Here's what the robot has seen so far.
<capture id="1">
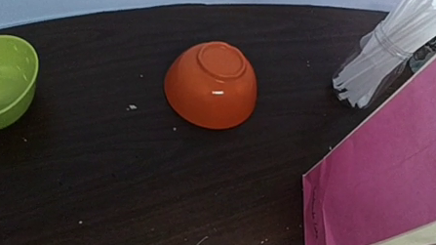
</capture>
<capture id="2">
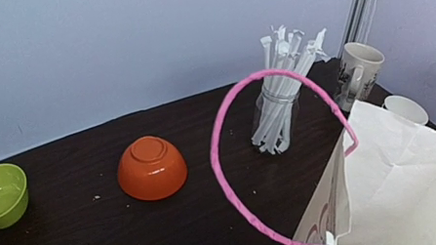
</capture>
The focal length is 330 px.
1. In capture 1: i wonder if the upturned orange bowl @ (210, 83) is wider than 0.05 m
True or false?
true
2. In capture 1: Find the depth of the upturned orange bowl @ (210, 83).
I'd say 0.347 m.
